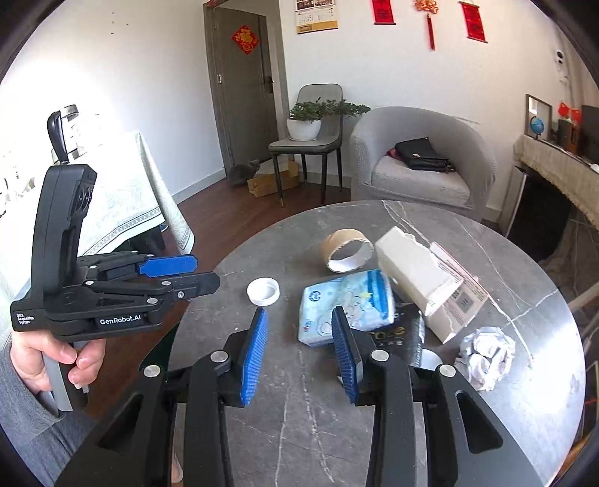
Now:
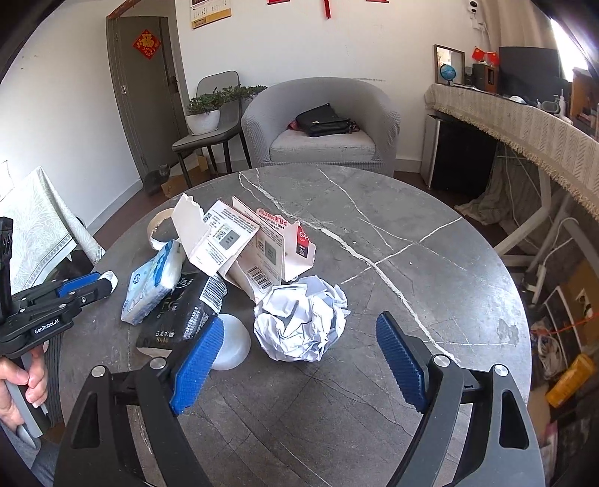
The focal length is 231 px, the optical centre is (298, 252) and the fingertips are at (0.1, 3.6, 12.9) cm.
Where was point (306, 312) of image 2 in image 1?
[502, 355]
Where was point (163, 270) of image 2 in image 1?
[387, 304]
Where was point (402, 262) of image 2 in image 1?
[526, 322]
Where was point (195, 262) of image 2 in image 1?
[429, 305]
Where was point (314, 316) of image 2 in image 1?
[508, 357]
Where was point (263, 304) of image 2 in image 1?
[474, 346]
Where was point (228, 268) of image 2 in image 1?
[435, 310]
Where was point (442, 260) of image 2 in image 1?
[547, 325]
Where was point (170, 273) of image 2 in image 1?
[392, 307]
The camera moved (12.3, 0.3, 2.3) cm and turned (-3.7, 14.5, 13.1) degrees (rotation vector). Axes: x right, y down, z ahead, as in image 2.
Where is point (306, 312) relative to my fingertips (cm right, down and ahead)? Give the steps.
Match in image 1: (502, 355)
Lens distortion: too large to triangulate
Depth ≈ 11.3 cm
Right of the camera = (x − centre x) × depth / focal length = (306 − 298) × 11.3 / 231 = 0.4 cm
Down from the camera = (y − centre y) × depth / focal length = (312 − 252) × 11.3 / 231 = 2.9 cm
From the fingertips = (right, down, depth) − fingertips = (0.4, 2.9, 11.3) − (0.1, 3.6, 12.9) = (0.3, -0.7, -1.6) cm
Is that point where the fingertips would close? maybe
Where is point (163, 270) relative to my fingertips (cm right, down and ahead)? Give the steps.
Match in image 1: (387, 304)
Lens distortion: too large to triangulate
Depth ≈ 13.9 cm
Right of the camera ≈ -9.4 cm
Down from the camera ≈ 1.2 cm
From the fingertips = (right, down, depth) − fingertips = (-9.4, 1.2, 13.9) − (0.1, 3.6, 12.9) = (-9.5, -2.4, 1.0) cm
Is that point where the fingertips would close? no
